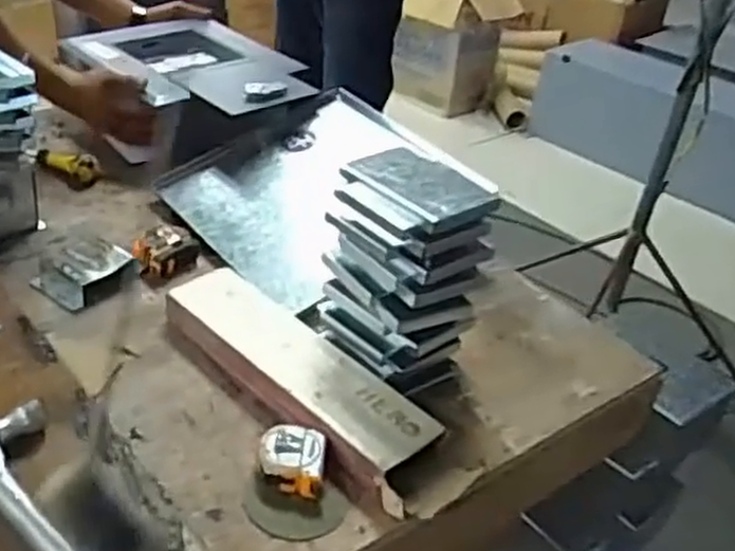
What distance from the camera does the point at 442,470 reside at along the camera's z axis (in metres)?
0.69

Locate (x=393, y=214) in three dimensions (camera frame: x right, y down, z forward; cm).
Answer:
(2.2, -5.3, 69.4)

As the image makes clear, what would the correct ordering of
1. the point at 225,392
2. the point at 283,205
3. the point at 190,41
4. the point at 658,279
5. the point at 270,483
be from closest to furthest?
the point at 270,483
the point at 225,392
the point at 283,205
the point at 190,41
the point at 658,279

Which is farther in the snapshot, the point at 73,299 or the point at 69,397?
the point at 73,299

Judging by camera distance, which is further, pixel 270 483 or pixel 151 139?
pixel 151 139

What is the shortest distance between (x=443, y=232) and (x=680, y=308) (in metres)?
1.31

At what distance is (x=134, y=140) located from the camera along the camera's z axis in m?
1.09

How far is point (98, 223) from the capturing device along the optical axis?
0.96 metres

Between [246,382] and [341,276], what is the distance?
0.14 meters

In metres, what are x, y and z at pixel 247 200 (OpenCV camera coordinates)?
(-0.155, -0.097, 1.024)

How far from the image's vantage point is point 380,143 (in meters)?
1.08

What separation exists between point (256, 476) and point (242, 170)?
52.8cm

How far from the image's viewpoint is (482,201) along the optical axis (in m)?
0.70

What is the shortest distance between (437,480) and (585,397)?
8.81 inches

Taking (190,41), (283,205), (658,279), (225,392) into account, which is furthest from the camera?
(658,279)

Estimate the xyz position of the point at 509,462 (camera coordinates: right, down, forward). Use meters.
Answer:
(0.123, 0.165, 0.724)

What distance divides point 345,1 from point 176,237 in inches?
35.50

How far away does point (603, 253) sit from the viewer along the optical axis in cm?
216.1

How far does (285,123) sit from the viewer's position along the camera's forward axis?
1117mm

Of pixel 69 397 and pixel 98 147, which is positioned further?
pixel 98 147

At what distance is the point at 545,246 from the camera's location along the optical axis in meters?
2.15

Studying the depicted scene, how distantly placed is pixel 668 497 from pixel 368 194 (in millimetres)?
704

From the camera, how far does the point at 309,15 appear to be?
1671 mm
